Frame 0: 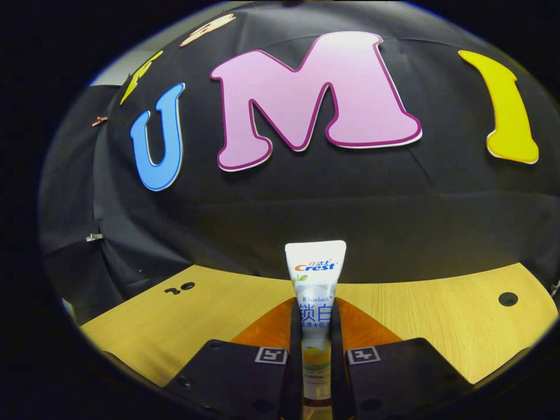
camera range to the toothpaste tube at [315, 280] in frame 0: 12.2 cm.
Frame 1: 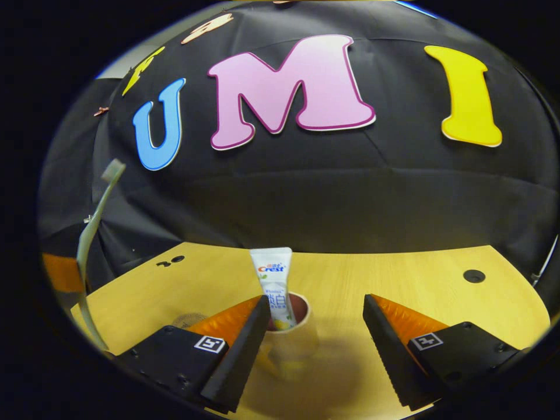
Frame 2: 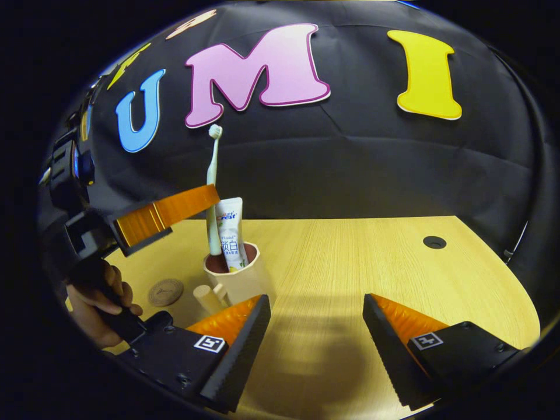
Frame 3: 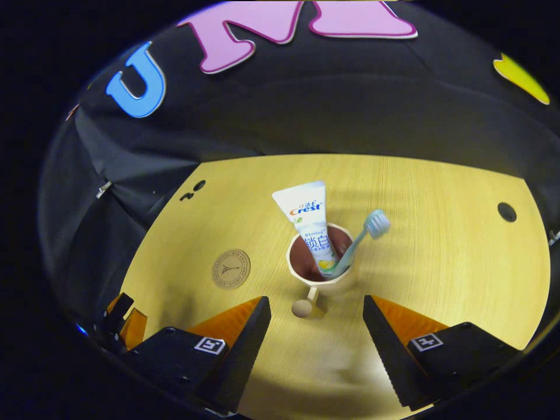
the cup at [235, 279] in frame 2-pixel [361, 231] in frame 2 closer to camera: The cup at [235, 279] in frame 2.
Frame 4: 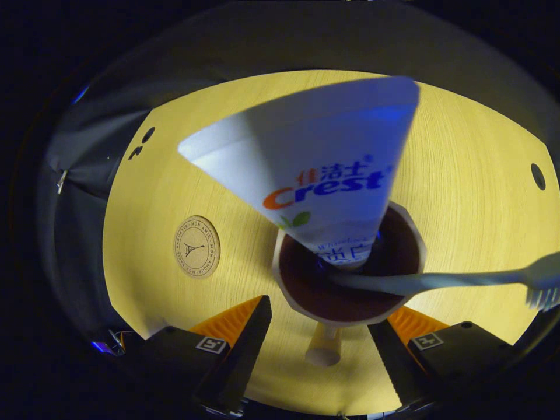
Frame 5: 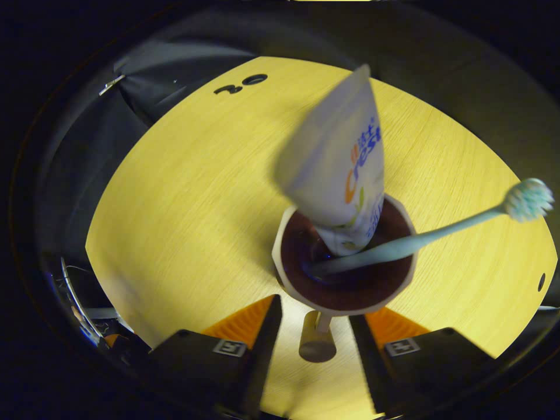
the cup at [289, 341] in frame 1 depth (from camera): 15.1 cm.
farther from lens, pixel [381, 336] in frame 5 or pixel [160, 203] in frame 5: Pixel [160, 203] in frame 5.
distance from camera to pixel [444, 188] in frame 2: 33.6 cm.
